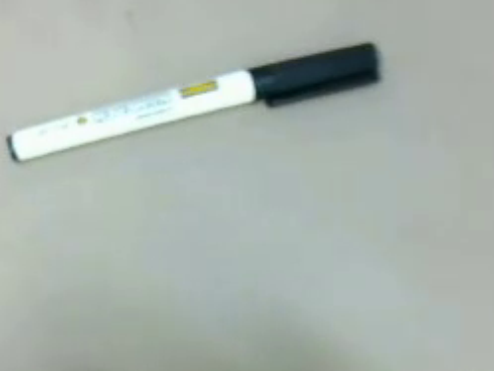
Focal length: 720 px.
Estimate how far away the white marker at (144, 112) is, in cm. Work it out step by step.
Real size ~ 13.6 cm
Edges: (9, 142), (377, 61)
Apparent size = sqrt((377 - 9)**2 + (142 - 61)**2) = 377 px
Depth = focal length * real size / apparent size = 720 * 13.6 / 377 = 26.0 cm
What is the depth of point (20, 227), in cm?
24.8
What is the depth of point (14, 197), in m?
0.25
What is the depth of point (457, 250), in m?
0.26
